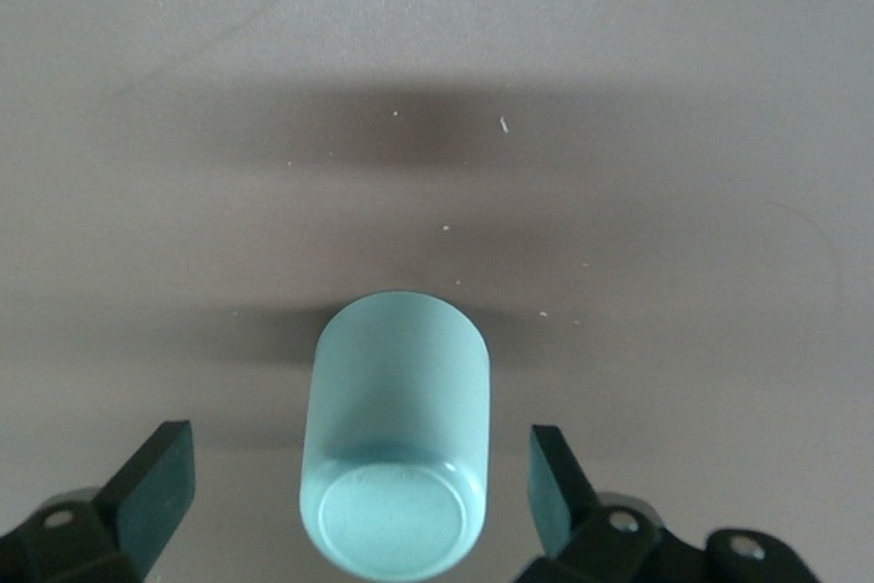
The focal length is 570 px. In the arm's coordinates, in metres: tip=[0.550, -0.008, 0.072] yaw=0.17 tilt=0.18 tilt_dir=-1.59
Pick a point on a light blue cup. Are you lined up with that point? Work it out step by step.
Light blue cup: at (393, 487)
Where the gripper would land: (367, 438)
Gap right in the image: about 0.008 m
Gap up in the image: about -0.009 m
Image right, in the arm's axes = (cos(yaw), sin(yaw)) = (cos(0.17), sin(0.17)) = (0.986, 0.169)
Image up, in the arm's axes = (-sin(yaw), cos(yaw)) = (-0.169, 0.986)
Move = gap right * image right + gap up * image up = 0.008 * (0.986, 0.169) + (-0.009) * (-0.169, 0.986) = (0.009, -0.008) m
New position = tip + move = (0.550, -0.008) + (0.009, -0.008) = (0.559, -0.016) m
Length of the move = sqrt(0.009^2 + (-0.008)^2) = 0.012 m
Lined up (within 0.02 m)? 0.012 < 0.02, so yes
